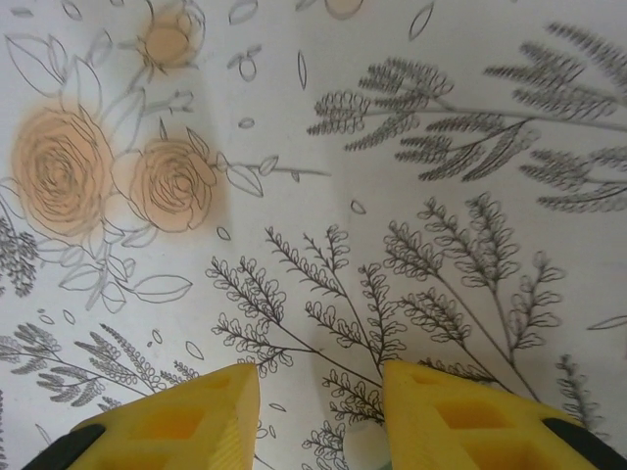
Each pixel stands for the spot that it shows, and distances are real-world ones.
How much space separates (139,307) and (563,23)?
129 millimetres

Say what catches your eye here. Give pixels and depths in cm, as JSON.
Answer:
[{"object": "floral tablecloth", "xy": [441, 146], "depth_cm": 8.6}]

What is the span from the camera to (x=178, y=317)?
11.3 cm

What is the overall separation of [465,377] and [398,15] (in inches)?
3.37

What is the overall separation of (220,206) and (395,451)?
7.3 centimetres

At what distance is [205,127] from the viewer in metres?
0.102

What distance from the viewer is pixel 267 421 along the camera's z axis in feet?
0.356

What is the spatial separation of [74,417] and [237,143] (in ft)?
0.366

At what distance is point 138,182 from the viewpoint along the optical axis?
0.110 meters

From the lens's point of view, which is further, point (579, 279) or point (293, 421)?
point (293, 421)

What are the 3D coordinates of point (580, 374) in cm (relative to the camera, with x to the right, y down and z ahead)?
(5.9, 3.1, 8.4)

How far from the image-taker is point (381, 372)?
0.097m

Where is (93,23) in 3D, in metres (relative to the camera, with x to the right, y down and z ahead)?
(-0.064, -0.060, 0.108)

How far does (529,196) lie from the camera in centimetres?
8.2

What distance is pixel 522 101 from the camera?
0.263 feet

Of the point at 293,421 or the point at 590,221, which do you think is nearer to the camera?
the point at 590,221

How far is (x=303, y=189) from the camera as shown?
0.317 feet
